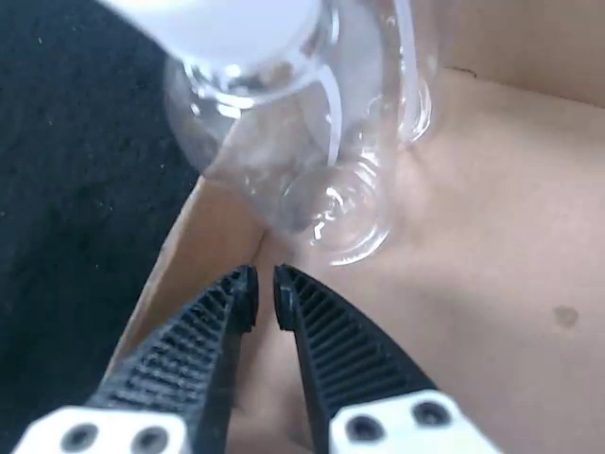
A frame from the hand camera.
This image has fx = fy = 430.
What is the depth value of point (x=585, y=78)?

~125 millimetres.

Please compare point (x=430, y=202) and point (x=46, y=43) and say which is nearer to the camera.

Point (x=430, y=202).

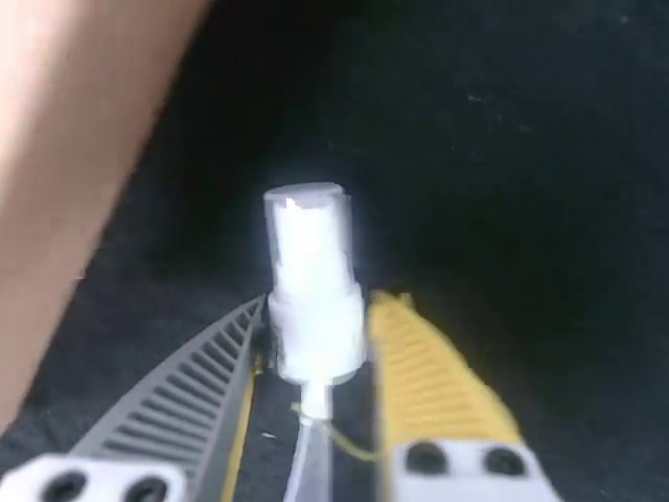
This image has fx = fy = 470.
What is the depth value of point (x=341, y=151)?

~128 millimetres.

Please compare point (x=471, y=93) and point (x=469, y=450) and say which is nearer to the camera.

Point (x=469, y=450).

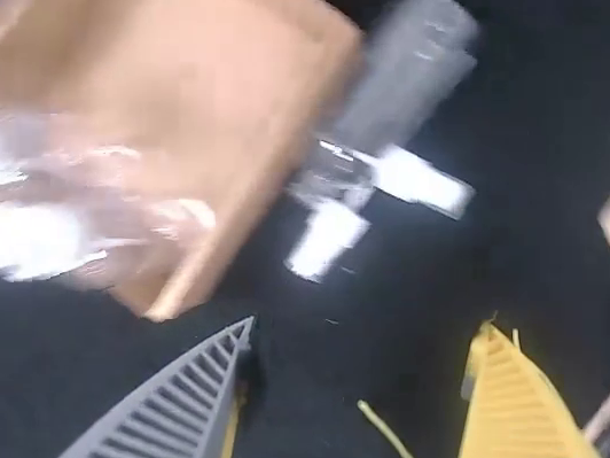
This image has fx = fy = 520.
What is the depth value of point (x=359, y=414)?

~286 millimetres.

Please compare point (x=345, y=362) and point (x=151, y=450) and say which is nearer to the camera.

Point (x=151, y=450).

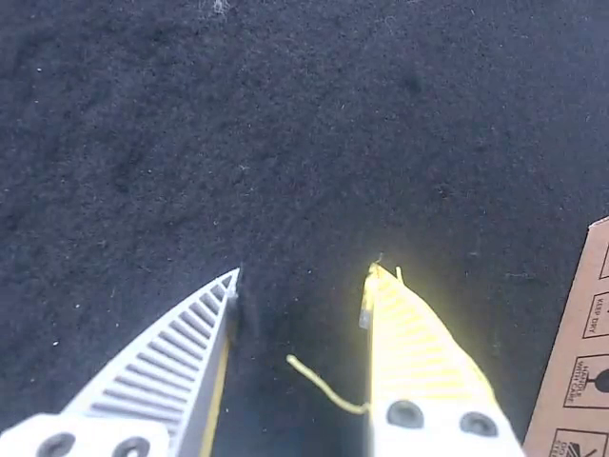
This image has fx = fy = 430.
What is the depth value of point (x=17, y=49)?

~208 millimetres.

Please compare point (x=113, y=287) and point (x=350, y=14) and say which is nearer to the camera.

Point (x=113, y=287).

